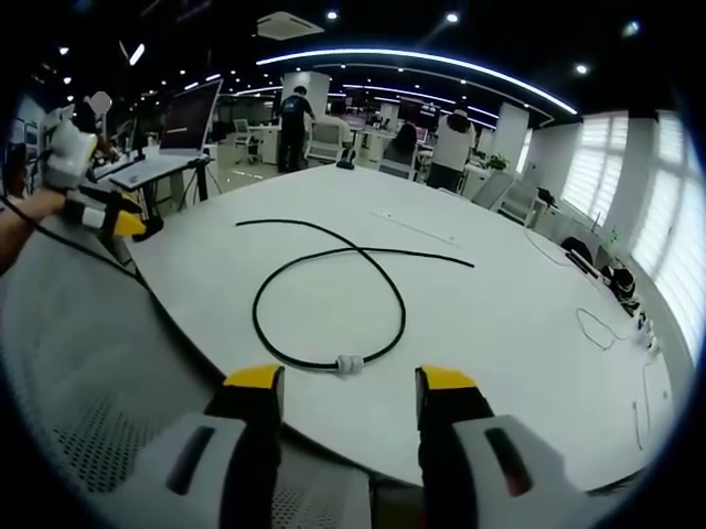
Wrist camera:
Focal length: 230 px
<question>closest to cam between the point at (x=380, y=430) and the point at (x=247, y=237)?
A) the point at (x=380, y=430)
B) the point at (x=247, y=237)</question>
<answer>A</answer>
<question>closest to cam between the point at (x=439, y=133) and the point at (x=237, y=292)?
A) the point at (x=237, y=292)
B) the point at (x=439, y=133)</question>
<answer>A</answer>
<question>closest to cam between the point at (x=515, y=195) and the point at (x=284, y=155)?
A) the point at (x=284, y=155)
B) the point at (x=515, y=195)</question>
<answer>B</answer>
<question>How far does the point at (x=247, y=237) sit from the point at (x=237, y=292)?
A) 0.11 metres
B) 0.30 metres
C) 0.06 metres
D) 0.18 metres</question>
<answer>D</answer>
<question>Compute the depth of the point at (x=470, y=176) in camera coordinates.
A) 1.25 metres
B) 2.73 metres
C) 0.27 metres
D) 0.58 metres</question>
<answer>B</answer>
